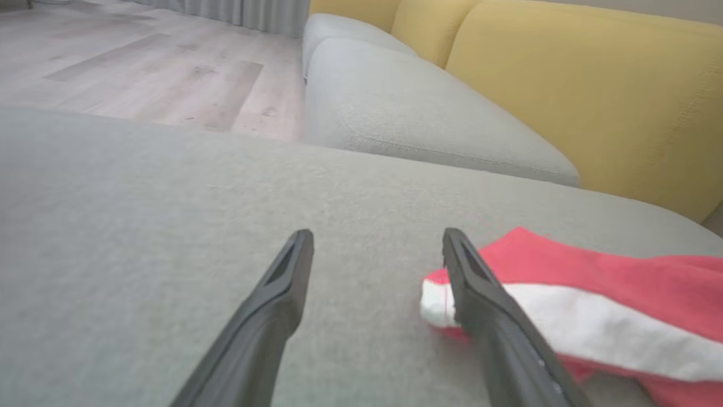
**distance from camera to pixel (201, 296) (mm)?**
165

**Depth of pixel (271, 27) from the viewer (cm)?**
323.1

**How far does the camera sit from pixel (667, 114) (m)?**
0.578

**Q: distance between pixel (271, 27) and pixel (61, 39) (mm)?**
1926

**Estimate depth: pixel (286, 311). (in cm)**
7.8

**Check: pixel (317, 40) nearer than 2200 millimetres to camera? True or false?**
true

